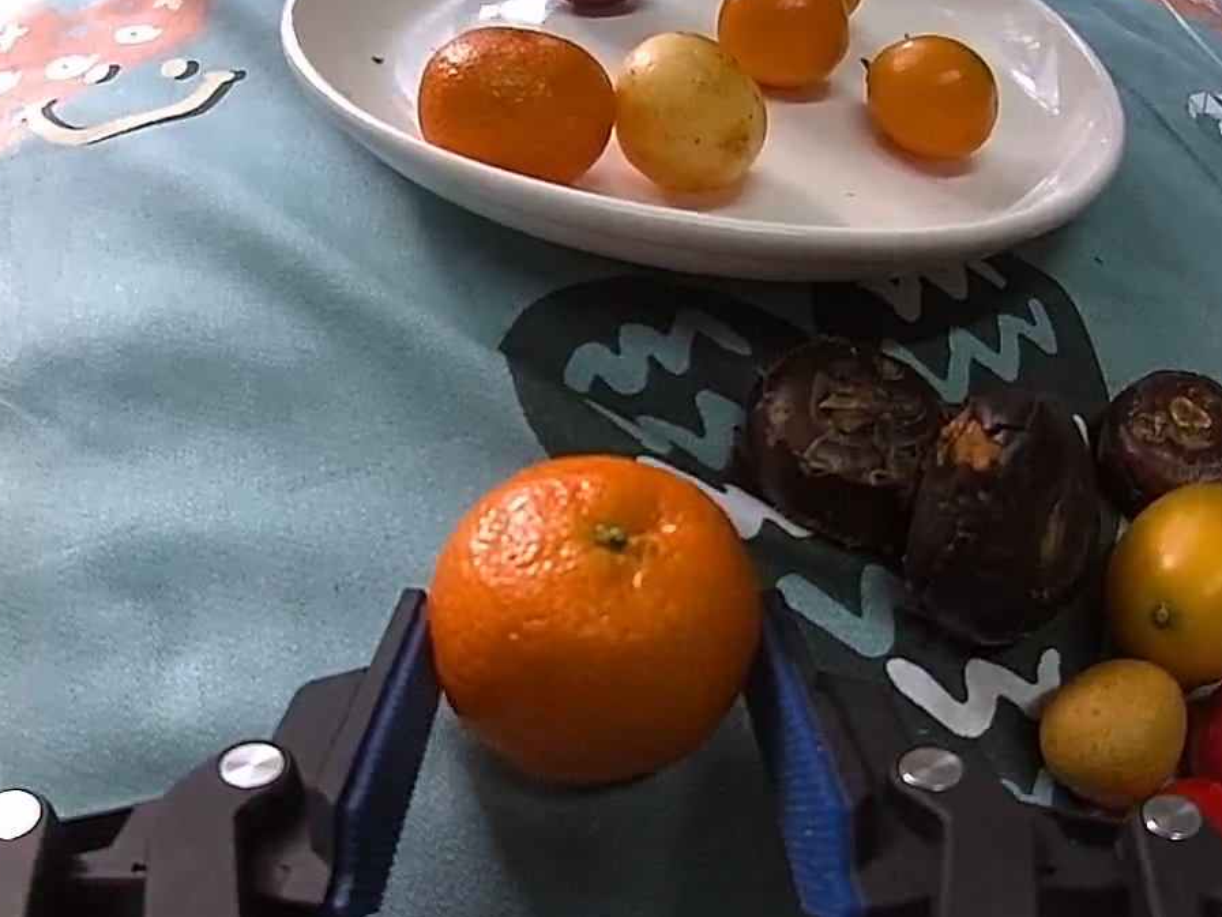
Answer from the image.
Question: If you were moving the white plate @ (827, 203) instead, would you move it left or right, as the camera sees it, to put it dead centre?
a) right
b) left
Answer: b)

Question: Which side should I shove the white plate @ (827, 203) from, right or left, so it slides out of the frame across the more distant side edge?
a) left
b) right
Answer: b)

